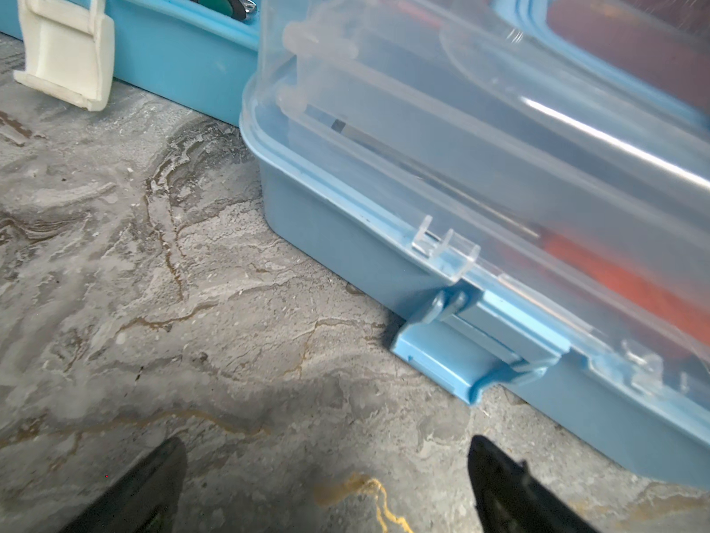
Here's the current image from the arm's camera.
### Guess how far pixel x=329, y=252 is from the lens. Give it in cm. Roughly is fine. Leave out the unit.
15

### I'm wondering how far pixel x=248, y=126 is from pixel x=329, y=252. Give it in cm. Roughly is fine. Leave out the unit.
7

### From the camera, how far is pixel x=498, y=355 (cm)? Roughly is fine. Leave out the unit.
12

### Tell me how far it is between pixel x=323, y=237 and pixel x=427, y=288. Give it in cm. Roughly is fine. Leave out the unit.
5

### Estimate the camera's range to pixel x=248, y=126. Give it in cm. Roughly is fine. Leave out the unit.
11

### how far away is pixel x=273, y=397 from pixel x=386, y=41
Give it in cm. Roughly is fine. Leave out the unit.
14

### Tell me how far into the scene pixel x=323, y=237 sits, measured from the camera. Give it in cm. Roughly is fine. Leave out the unit.
14

